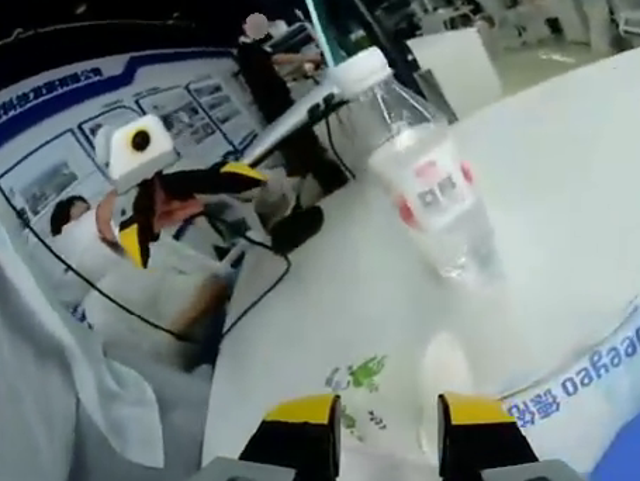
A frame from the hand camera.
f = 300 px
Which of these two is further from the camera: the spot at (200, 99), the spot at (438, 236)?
The spot at (200, 99)
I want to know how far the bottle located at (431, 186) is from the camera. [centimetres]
16.0 cm
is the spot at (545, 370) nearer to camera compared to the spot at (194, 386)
Yes
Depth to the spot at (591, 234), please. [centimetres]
15.1 cm
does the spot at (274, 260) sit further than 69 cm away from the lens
No
